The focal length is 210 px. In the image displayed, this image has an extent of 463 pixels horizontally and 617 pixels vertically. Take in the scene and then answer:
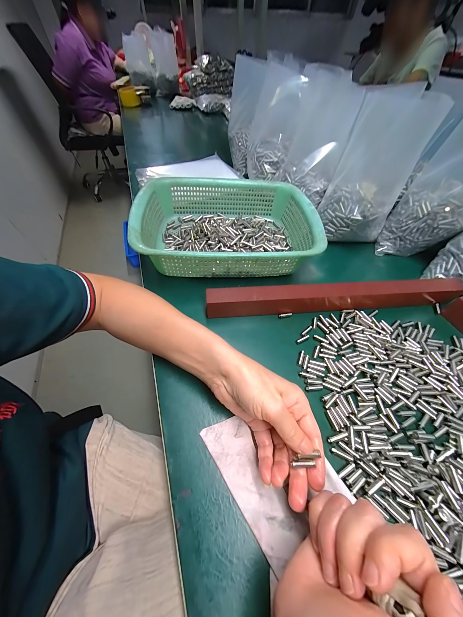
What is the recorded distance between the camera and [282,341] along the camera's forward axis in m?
0.291

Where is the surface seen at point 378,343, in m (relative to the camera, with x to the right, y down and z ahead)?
(0.203, 0.049, 0.286)

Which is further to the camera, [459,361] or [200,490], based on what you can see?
[459,361]

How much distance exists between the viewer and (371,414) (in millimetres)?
235

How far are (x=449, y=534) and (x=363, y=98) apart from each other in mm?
565

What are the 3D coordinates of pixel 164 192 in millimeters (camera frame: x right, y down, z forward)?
(-128, -222, 397)

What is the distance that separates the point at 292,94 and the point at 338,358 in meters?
0.545

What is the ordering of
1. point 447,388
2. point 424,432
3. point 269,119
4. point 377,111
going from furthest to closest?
1. point 269,119
2. point 377,111
3. point 447,388
4. point 424,432

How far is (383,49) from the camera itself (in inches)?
37.23

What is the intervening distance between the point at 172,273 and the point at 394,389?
33.9 cm

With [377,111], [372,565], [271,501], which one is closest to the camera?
[372,565]

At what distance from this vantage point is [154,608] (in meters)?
0.191

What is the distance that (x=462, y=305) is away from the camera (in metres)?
0.304

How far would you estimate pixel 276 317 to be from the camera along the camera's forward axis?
31.6 cm

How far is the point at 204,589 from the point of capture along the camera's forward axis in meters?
0.157

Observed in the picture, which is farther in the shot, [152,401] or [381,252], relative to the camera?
[152,401]

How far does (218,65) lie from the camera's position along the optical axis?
37.64 inches

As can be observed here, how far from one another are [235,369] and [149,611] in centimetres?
23.7

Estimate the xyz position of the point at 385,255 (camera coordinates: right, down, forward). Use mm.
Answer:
(318, -110, 429)

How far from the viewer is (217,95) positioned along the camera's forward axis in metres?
1.022

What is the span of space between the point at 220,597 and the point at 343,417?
0.589 ft

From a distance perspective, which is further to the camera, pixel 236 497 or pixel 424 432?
pixel 424 432

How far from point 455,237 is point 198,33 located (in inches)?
52.66
